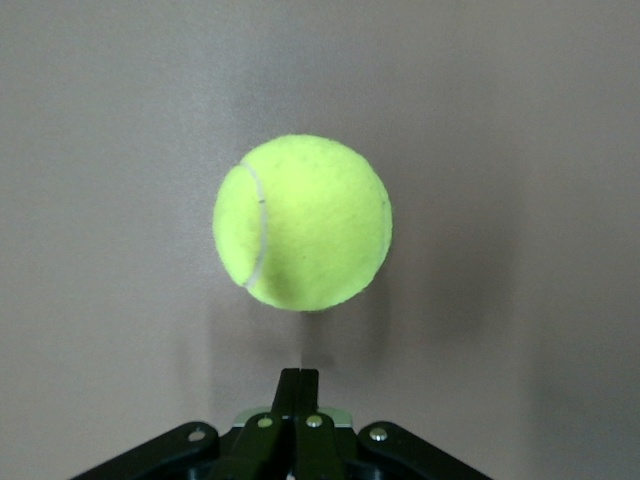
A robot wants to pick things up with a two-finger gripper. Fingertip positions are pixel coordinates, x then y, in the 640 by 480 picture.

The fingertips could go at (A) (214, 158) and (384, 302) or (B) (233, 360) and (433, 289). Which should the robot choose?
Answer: A

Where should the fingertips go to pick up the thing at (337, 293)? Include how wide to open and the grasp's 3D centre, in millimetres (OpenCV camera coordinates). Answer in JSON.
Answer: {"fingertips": [[240, 132], [370, 312]], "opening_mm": 88, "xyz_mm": [-7, -8, 154]}

